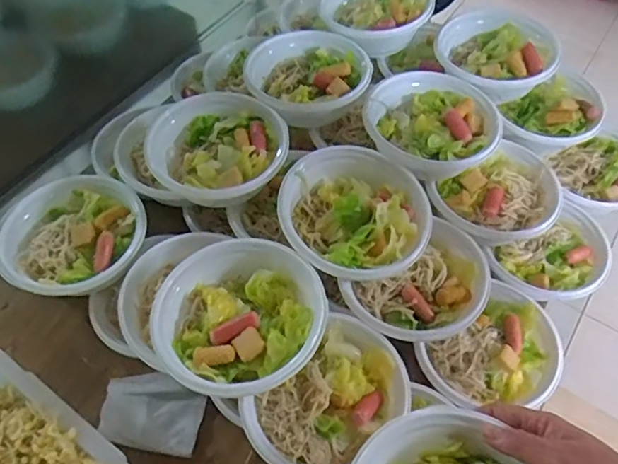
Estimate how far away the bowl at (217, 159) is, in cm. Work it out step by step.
Edges: (144, 149), (289, 149)
True size ≈ 17.2 cm
Size in the image = 289 - 144 = 145 px
Focal length ≈ 540 px
Distance from the camera = focal length × true size / size in the image = 540 × 17.2 / 145 = 64.1 cm
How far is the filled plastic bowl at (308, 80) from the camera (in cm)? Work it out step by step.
Edges: (243, 76), (372, 76)
True size ≈ 16.9 cm
Size in the image = 372 - 243 = 129 px
Distance from the camera = focal length × true size / size in the image = 540 × 16.9 / 129 = 70.7 cm
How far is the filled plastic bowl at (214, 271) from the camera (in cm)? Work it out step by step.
Edges: (150, 315), (328, 315)
True size ≈ 17.2 cm
Size in the image = 328 - 150 = 178 px
Distance from the camera = focal length × true size / size in the image = 540 × 17.2 / 178 = 52.2 cm
